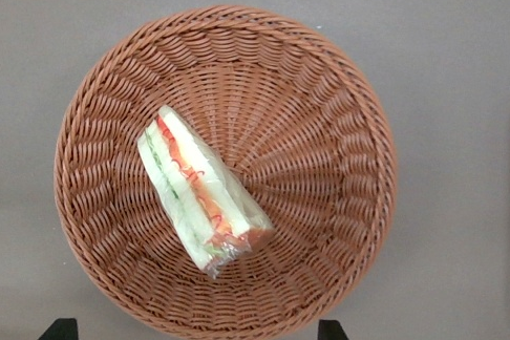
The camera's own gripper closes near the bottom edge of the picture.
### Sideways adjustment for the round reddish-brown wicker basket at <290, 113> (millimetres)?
right: 67

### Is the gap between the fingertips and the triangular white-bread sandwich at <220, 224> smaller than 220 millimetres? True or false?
true

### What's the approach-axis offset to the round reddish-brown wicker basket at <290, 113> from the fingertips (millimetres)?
227

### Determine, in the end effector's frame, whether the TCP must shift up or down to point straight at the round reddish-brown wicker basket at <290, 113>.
up

